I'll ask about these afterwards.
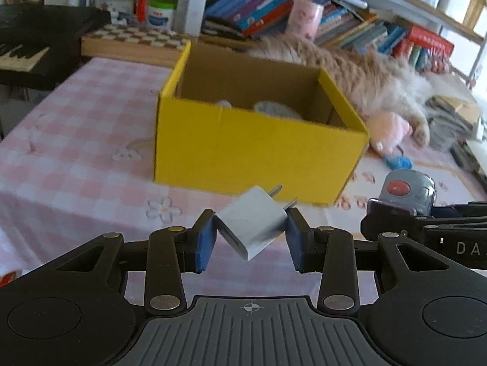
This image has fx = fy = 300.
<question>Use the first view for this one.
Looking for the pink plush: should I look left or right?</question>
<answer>right</answer>
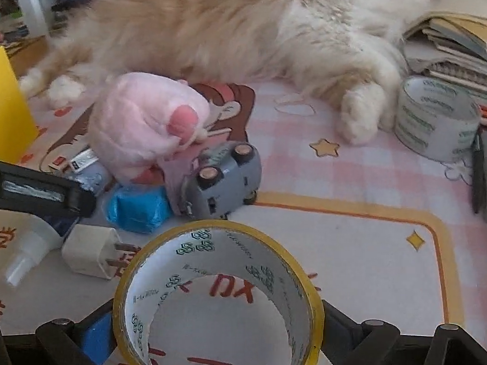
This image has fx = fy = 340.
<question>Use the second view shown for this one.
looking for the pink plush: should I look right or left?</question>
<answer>left</answer>
